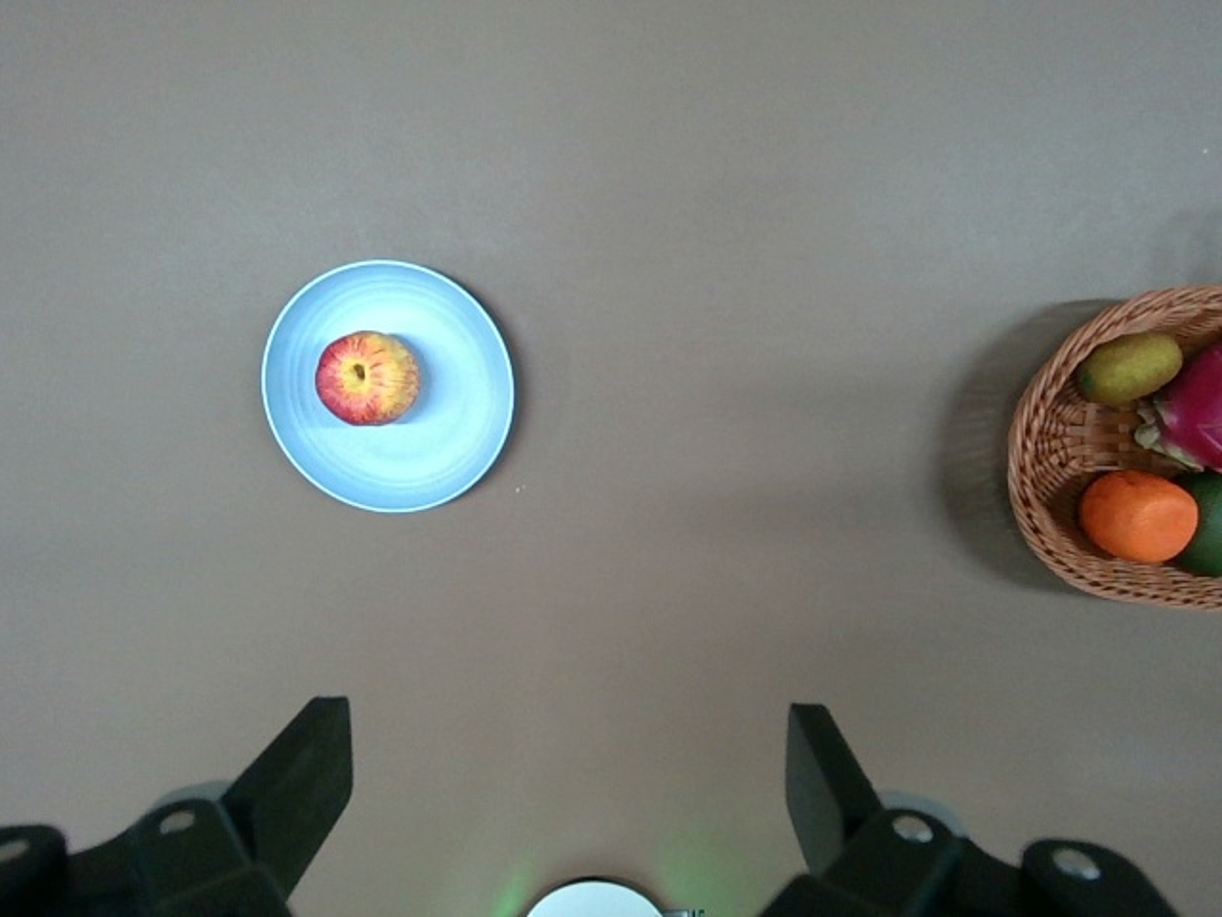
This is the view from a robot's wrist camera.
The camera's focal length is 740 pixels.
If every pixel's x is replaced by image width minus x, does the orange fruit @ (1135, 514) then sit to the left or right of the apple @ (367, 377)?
left
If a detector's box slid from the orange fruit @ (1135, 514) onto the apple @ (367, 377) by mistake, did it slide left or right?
left
